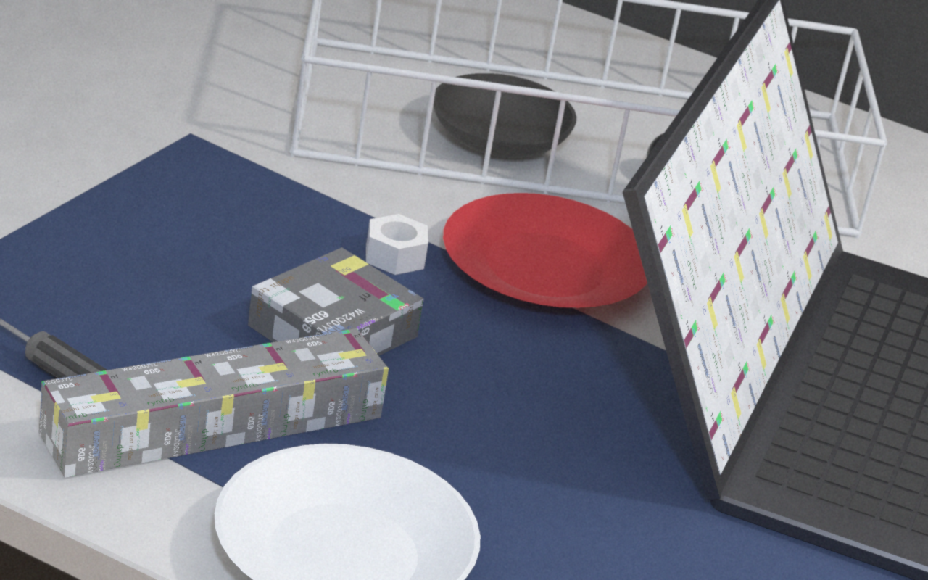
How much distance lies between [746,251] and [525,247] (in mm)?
192

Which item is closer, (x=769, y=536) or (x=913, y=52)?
(x=769, y=536)

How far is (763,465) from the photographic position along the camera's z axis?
1.361 m

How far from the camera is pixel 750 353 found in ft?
4.593

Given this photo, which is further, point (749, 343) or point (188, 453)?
point (749, 343)

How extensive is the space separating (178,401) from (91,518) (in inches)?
3.30

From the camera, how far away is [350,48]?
1765 millimetres

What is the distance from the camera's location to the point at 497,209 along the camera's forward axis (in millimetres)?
1567

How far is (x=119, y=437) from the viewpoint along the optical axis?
1277 mm

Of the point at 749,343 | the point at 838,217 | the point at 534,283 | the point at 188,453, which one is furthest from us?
the point at 838,217

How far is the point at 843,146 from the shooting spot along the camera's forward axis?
5.681 ft

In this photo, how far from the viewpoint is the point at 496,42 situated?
5.957 feet

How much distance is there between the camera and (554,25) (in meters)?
1.749

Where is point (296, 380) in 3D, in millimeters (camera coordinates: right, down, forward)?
(-96, 52, 1320)

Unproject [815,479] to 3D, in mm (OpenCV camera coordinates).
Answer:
(208, 112, 1357)

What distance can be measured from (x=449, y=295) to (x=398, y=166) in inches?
6.24

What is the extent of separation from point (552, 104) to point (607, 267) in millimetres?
203

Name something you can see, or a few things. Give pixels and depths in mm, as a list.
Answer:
- bowl (515,118): 1703 mm
- plate (344,518): 1275 mm
